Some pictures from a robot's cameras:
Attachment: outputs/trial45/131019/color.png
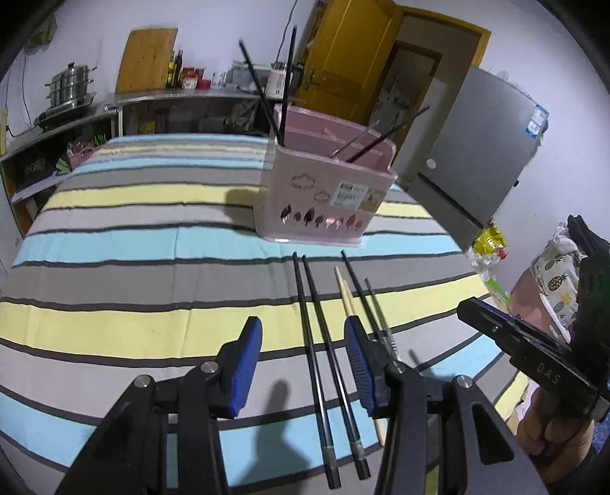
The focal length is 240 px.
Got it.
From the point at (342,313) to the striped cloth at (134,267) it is two hundred fourteen millimetres.
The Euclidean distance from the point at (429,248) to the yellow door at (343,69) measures one thousand seven hundred three millimetres.
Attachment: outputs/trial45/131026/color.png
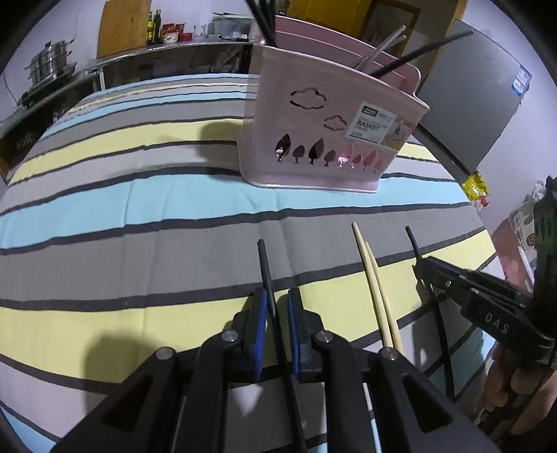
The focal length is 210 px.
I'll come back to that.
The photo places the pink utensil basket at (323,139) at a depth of one hundred forty-six millimetres.
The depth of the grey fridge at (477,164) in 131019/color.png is eight hundred fifty-four millimetres.
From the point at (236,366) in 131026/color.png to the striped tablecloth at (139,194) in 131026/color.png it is one hundred forty-one millimetres.
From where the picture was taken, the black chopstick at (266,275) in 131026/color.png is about one hundred thirty millimetres away.
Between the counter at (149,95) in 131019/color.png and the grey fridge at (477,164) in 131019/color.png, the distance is one thousand six hundred sixty-five millimetres.
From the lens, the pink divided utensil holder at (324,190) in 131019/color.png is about two hundred forty millimetres away.
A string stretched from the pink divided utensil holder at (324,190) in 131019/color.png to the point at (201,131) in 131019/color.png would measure one thousand four hundred fifty-seven millimetres.
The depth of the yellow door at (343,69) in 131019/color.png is one thousand two hundred ninety-seven millimetres.
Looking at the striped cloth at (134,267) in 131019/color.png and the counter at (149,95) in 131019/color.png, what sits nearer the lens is the striped cloth.
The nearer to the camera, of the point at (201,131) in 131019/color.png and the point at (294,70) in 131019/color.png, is the point at (294,70) in 131019/color.png.
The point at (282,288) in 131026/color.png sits one hundred twenty-eight millimetres from the camera.
